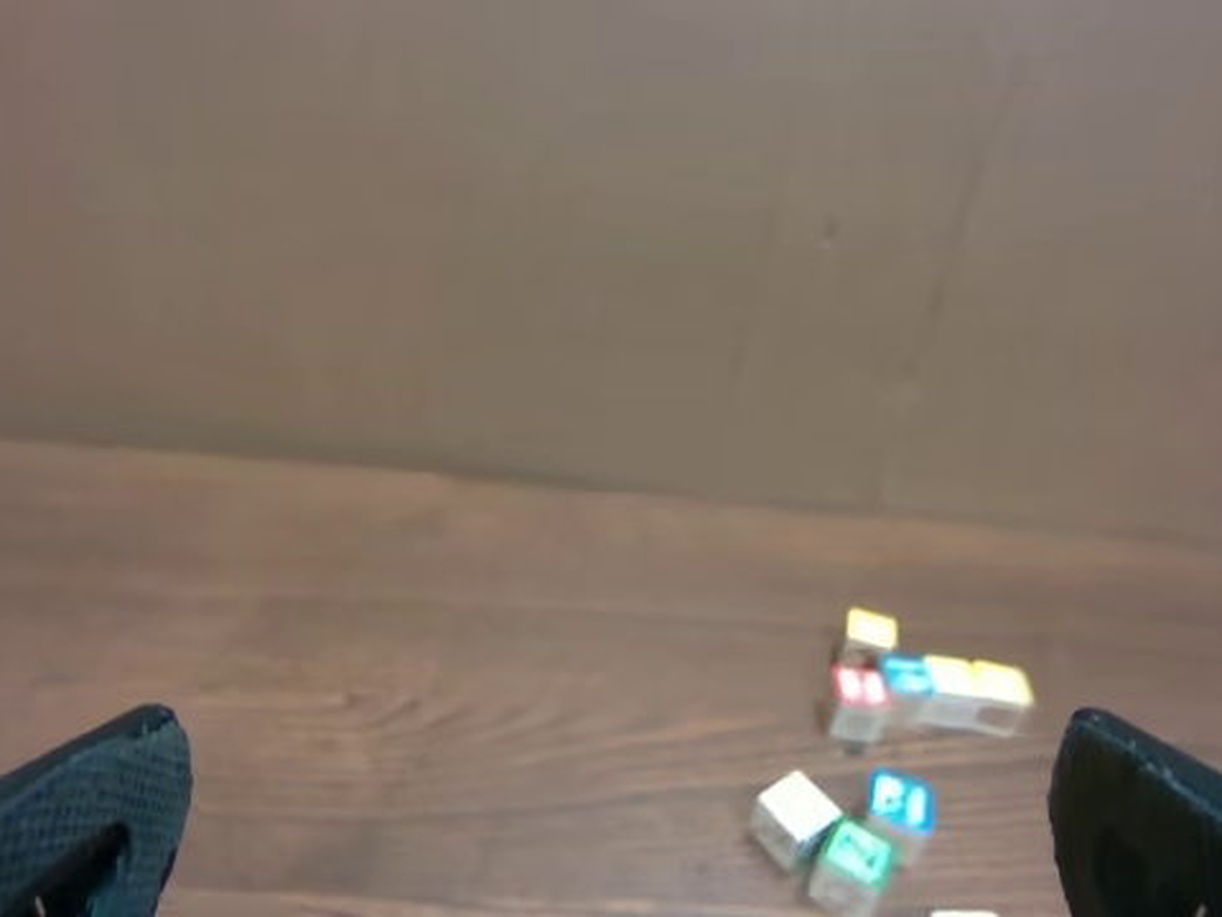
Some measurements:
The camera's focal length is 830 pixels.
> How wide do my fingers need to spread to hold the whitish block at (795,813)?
41 mm.
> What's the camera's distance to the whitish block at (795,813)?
406 mm.
